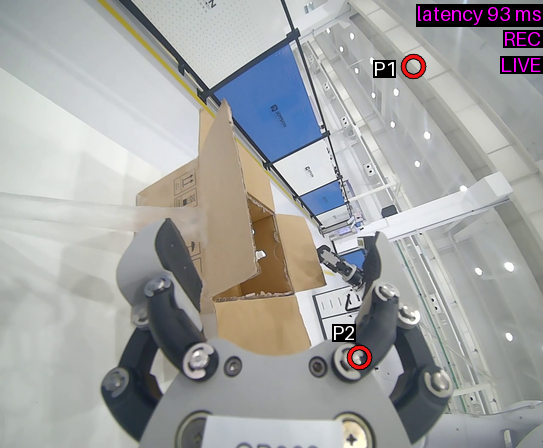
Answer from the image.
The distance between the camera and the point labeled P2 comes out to 0.06 meters.
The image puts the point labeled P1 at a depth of 4.95 meters.
